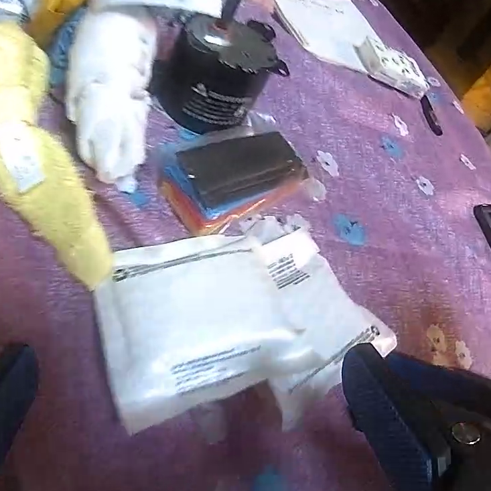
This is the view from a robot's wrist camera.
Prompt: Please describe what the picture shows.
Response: The picture shows white packets, a stack of coloured items in clear plastic, a black cylindrical object, and yellow and white fabric-like items on a purple floral cloth, with parts of a dark gripper visible at the edges.

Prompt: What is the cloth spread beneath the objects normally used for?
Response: Covering a surface

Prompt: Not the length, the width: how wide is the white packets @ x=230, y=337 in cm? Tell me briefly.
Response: Somewhere near 7.5 centimeters.

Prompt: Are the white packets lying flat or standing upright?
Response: The white packets are lying flat.

